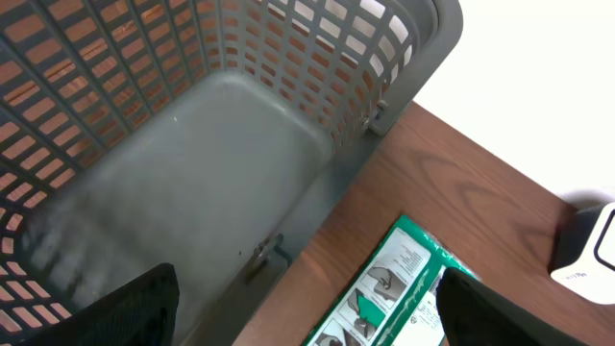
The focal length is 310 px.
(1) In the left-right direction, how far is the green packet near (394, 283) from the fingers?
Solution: 0.112 m right
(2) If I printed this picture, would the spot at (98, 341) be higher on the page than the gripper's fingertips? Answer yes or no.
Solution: no
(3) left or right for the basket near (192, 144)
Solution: left
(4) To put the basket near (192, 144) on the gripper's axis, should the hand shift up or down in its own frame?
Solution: down
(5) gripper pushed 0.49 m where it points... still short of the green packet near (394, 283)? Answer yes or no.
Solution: no
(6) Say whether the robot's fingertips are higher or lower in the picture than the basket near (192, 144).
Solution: lower
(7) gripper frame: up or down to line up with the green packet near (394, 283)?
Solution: down
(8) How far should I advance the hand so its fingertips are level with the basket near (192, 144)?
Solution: around 0.329 m
